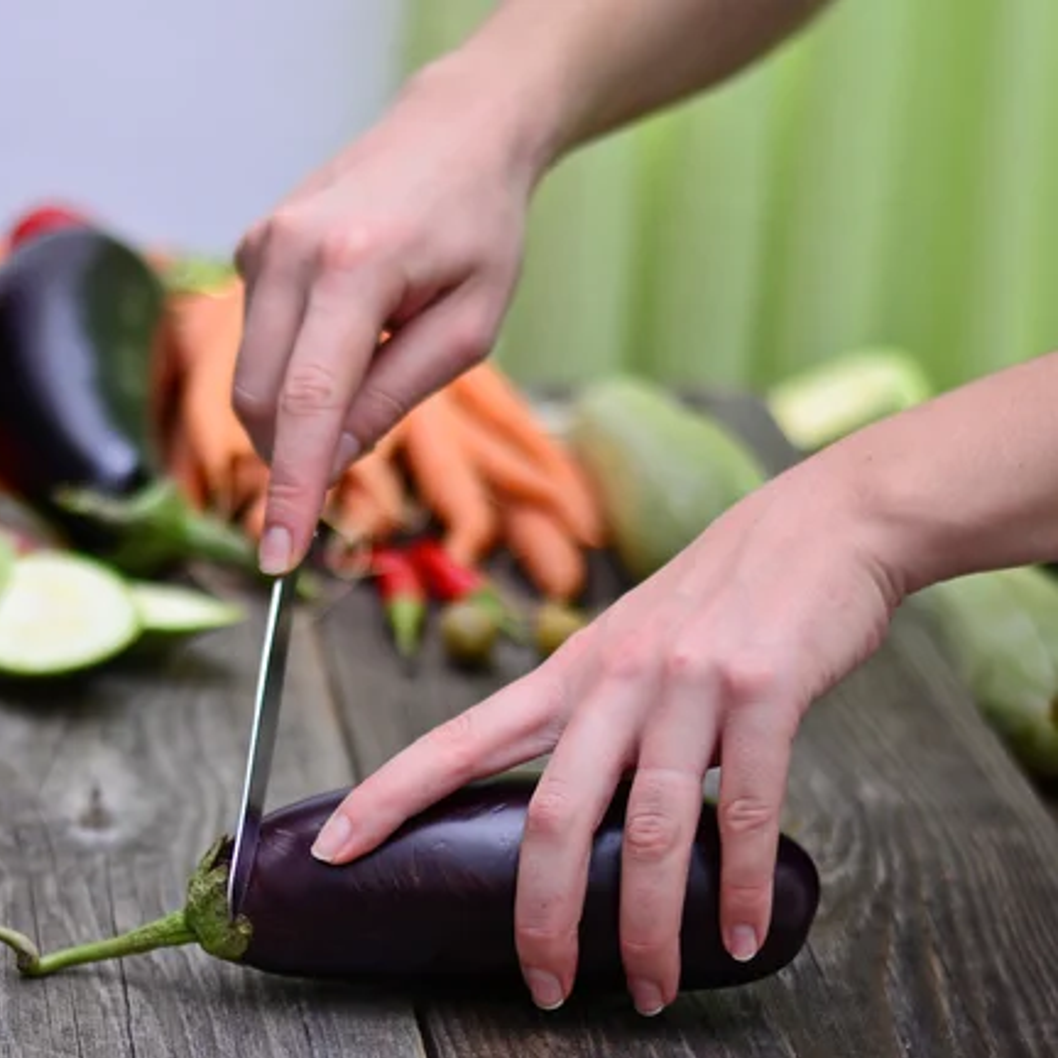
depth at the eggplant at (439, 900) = 89 cm.
